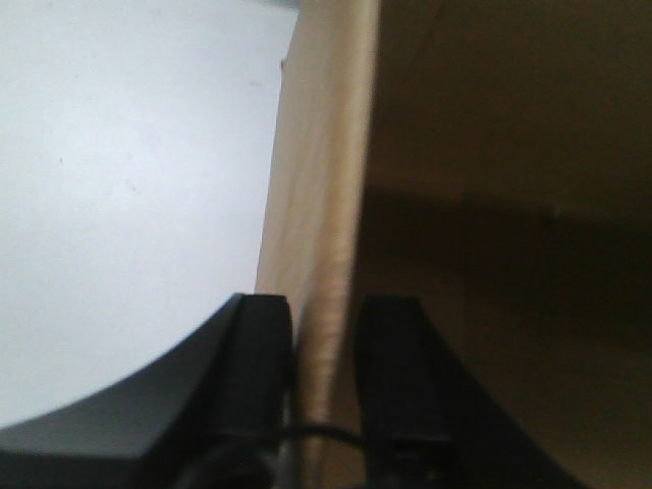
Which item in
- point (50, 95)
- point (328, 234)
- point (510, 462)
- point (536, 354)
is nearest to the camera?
point (510, 462)

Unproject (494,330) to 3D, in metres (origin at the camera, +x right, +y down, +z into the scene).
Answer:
(0.129, 0.078, 0.360)

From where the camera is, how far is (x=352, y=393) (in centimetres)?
30.1

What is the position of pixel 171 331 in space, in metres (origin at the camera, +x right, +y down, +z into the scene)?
(-0.108, 0.083, 0.376)

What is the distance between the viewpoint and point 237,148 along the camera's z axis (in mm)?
463

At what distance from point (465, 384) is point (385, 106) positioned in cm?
22.6

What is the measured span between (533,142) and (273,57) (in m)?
0.289

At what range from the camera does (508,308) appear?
1.208 ft

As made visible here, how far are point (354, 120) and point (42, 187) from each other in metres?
0.412

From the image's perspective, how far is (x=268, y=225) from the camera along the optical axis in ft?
1.008

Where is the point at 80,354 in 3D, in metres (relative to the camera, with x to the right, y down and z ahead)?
(-0.172, 0.097, 0.368)

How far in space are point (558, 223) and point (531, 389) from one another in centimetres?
12.9

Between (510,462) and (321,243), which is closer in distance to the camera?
(510,462)

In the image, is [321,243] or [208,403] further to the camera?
[321,243]

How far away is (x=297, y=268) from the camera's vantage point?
0.467 feet

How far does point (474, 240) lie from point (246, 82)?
10.60 inches

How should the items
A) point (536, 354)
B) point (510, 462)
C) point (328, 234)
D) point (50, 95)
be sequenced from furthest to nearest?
point (50, 95) > point (536, 354) > point (328, 234) > point (510, 462)

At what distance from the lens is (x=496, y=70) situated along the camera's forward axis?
0.807 ft

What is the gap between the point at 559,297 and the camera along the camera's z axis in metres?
0.377

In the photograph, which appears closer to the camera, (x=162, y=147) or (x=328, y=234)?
(x=328, y=234)

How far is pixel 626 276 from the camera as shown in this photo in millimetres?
387

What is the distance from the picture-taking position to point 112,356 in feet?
1.202

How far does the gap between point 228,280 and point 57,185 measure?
17.6 cm
